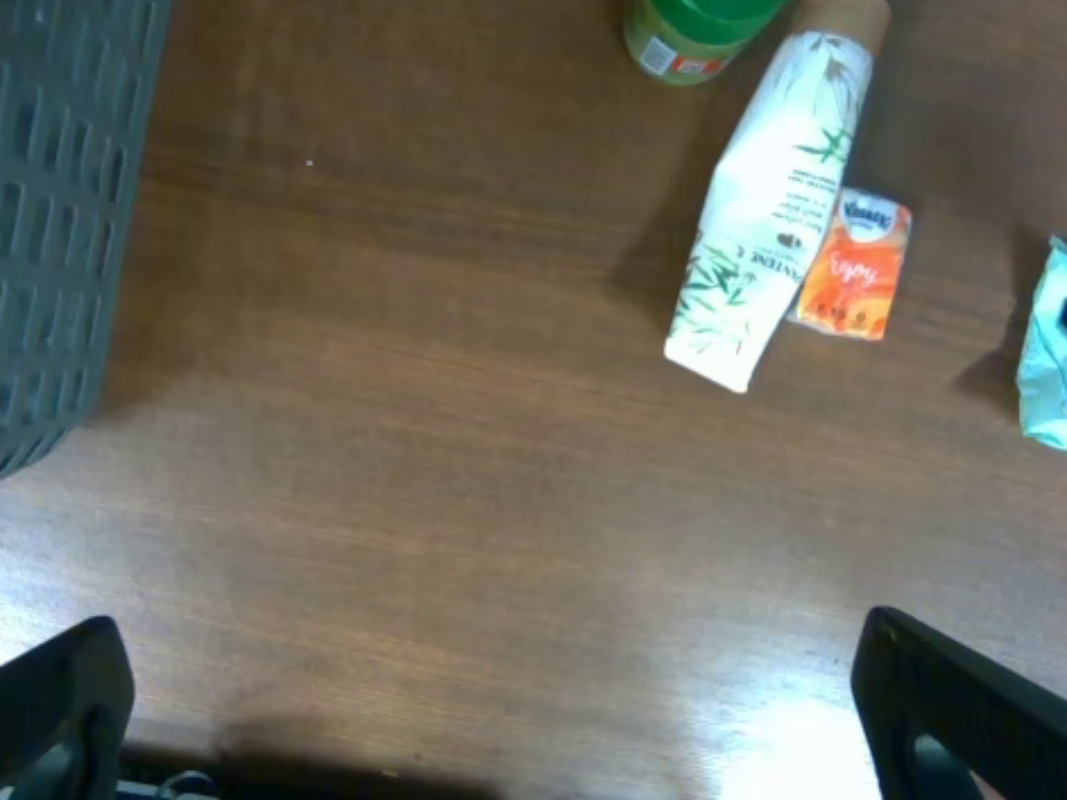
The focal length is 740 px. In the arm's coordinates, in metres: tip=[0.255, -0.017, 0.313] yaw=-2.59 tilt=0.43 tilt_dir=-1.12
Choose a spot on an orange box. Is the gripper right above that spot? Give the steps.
Orange box: pixel (846, 300)
Going straight down, the gripper lands at: (472, 438)
Offset right in the picture ≈ 0.203 m
Offset up in the picture ≈ 0.080 m
Picture right, in the arm's axes = (cos(yaw), sin(yaw)) = (cos(-2.59), sin(-2.59)) = (-0.852, -0.524)
Picture up, in the arm's axes = (-sin(yaw), cos(yaw)) = (0.524, -0.852)
Move = offset right × picture right + offset up × picture up = 0.203 × (-0.852, -0.524) + 0.080 × (0.524, -0.852) = (-0.131, -0.175) m
Goal = tip + move = (0.255, -0.017) + (-0.131, -0.175) = (0.124, -0.192) m
Distance to move = √((-0.131)² + (-0.175)²) = 0.219 m
Lined up (within 0.02 m)? 0.219 ≥ 0.02, so no
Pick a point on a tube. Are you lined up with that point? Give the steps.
Tube: pixel (784, 157)
Going straight down, the gripper lands at: (472, 438)
Offset right in the picture ≈ 0.162 m
Offset up in the picture ≈ 0.153 m
Picture right, in the arm's axes = (cos(yaw), sin(yaw)) = (cos(-2.59), sin(-2.59)) = (-0.852, -0.524)
Picture up, in the arm's axes = (-sin(yaw), cos(yaw)) = (0.524, -0.852)
Move = offset right × picture right + offset up × picture up = 0.162 × (-0.852, -0.524) + 0.153 × (0.524, -0.852) = (-0.058, -0.215) m
Goal = tip + move = (0.255, -0.017) + (-0.058, -0.215) = (0.197, -0.232) m
Distance to move = √((-0.058)² + (-0.215)²) = 0.223 m
Lined up (within 0.02 m)? 0.223 ≥ 0.02, so no
